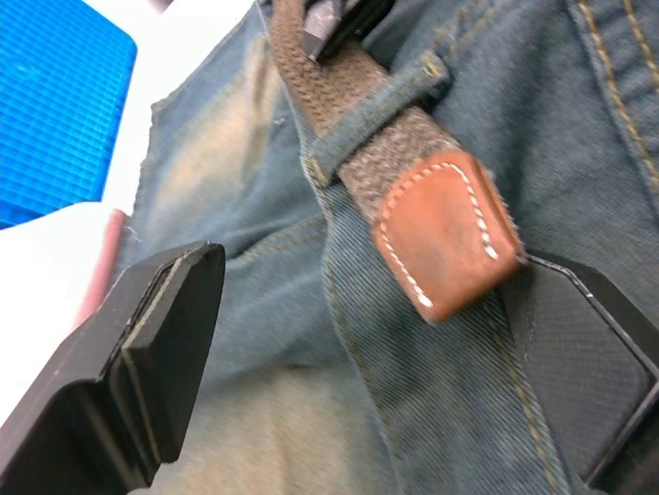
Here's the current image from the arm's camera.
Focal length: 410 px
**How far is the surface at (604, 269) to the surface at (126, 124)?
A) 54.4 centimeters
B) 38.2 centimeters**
A

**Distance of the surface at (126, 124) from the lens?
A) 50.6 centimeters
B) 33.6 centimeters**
A

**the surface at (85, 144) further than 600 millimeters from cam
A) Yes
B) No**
B

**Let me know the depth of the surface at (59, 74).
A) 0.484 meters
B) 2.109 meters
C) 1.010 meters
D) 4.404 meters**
A

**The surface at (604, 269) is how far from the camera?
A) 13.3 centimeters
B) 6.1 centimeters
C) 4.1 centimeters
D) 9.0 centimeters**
D

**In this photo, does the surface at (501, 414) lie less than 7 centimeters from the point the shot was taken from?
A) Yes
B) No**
B

